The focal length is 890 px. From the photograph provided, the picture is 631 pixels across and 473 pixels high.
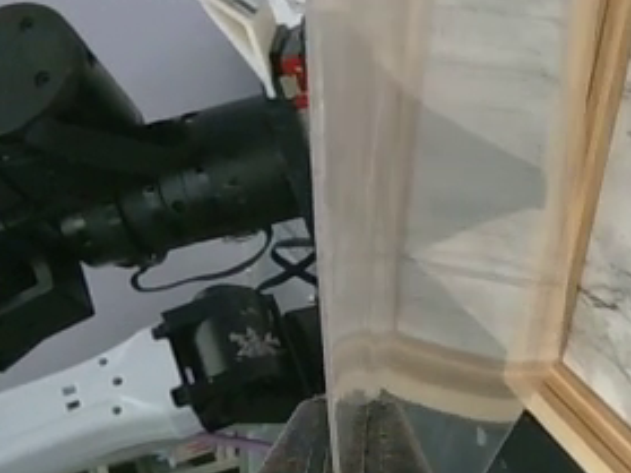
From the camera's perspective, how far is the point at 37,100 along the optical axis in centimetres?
32.3

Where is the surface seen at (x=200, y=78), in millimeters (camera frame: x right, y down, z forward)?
(-100, -139, 809)

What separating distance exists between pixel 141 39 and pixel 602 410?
0.522 meters

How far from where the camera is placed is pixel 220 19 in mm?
351

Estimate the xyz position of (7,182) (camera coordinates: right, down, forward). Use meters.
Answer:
(-0.116, -0.020, 0.351)

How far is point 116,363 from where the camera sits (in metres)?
0.560

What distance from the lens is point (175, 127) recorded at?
0.386 meters

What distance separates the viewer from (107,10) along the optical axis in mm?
753

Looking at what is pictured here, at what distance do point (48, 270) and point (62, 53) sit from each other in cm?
10.0

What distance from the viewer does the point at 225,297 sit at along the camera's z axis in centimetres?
57.8

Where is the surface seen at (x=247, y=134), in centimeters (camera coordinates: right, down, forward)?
(-2.8, -4.2, 37.8)

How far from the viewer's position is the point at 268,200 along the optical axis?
38.1 centimetres

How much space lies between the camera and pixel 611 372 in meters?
0.405

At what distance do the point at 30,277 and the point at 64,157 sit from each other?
75 mm

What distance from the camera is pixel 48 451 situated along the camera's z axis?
0.540 meters
